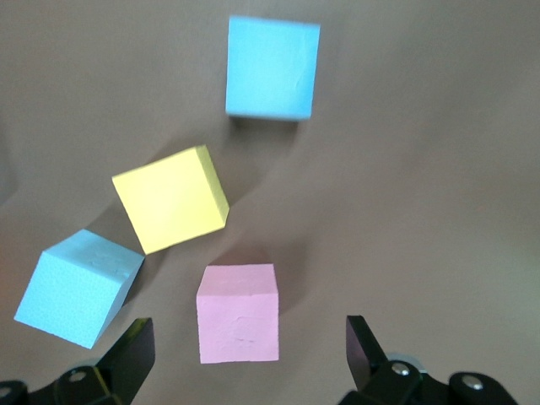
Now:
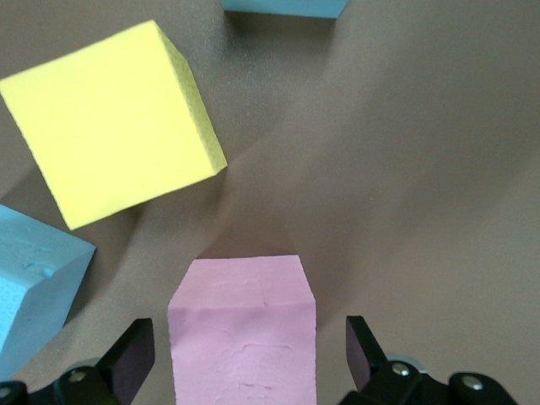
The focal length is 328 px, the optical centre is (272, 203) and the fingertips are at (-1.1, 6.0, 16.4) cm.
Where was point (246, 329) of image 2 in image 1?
[239, 308]
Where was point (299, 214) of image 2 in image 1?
[274, 238]
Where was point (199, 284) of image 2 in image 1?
[212, 282]
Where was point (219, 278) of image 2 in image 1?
[224, 278]
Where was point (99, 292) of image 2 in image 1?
[146, 285]
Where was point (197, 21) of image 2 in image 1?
[212, 121]
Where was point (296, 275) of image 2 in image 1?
[270, 277]
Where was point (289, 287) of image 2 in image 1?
[265, 284]
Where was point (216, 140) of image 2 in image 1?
[224, 197]
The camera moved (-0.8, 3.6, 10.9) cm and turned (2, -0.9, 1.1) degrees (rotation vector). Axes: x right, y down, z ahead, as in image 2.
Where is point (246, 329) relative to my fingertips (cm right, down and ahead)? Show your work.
Same point in image 1: (239, 308)
Lens distortion: small
Corrected for the turn = (239, 308) rotated by (-2, 0.9, -1.1) degrees = (246, 321)
Shift in y = 321 − 329 = -8 px, too small to triangulate
Depth by eye ≈ 13.2 cm
Right of the camera = (x − centre x) × depth ÷ focal length = (246 − 272) × 13.2 ÷ 328 = -1.0 cm
Down from the camera = (y − centre y) × depth ÷ focal length = (329 − 203) × 13.2 ÷ 328 = 5.1 cm
From the fingertips = (right, down, depth) − fingertips = (-1.0, 5.1, 13.2) − (-1.1, 6.0, 16.4) = (0.1, -0.9, -3.2) cm
Would the fingertips close on that exact spot? maybe
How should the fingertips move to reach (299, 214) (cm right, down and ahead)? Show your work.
Same point in image 1: (274, 238)
Lens distortion: small
Corrected for the turn = (274, 238) rotated by (-2, 0.9, -1.1) degrees = (280, 250)
Shift in y = 250 − 214 = 36 px
Pixels from centre = 250 − 203 = 47 px
Depth = (focal length × move down − pixels from centre × move ahead) ÷ shift = (328 × 3.6 − 47 × 10.9) ÷ 36 = (1180.8 − 512.3) ÷ 36 = 668.5 ÷ 36 = 18.6 cm
Right of the camera = (x − centre x) × depth ÷ focal length = (299 − 272) × 18.6 ÷ 328 = 1.5 cm
Down from the camera = (y − centre y) × depth ÷ focal length = (214 − 203) × 18.6 ÷ 328 = 0.6 cm
From the fingertips = (right, down, depth) − fingertips = (1.5, 0.6, 18.6) − (-1.1, 6.0, 16.4) = (2.6, -5.4, 2.2) cm
Would the fingertips close on that exact spot? no
